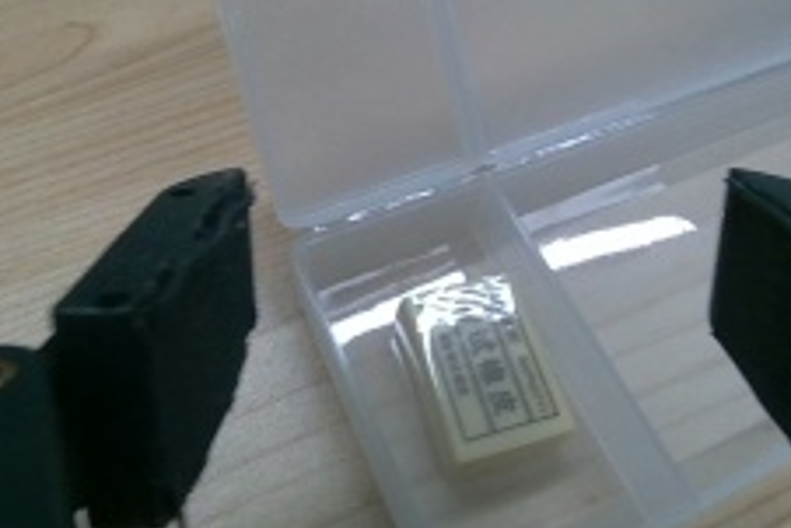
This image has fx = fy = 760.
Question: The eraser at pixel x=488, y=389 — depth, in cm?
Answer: About 14 cm

